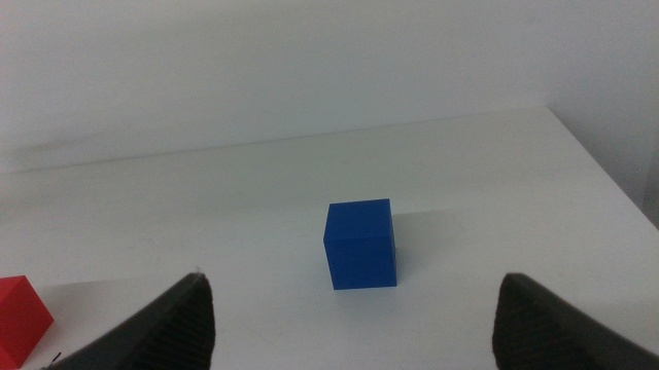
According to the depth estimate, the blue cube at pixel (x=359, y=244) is 13 inches from the camera.
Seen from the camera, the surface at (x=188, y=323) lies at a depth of 4 inches.
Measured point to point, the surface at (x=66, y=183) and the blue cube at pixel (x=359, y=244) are 18 inches apart.
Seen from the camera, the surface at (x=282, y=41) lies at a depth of 23 inches.
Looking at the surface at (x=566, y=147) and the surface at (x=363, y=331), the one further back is the surface at (x=566, y=147).
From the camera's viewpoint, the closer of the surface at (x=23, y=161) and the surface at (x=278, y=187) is the surface at (x=278, y=187).
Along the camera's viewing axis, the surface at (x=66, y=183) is 24 inches out.
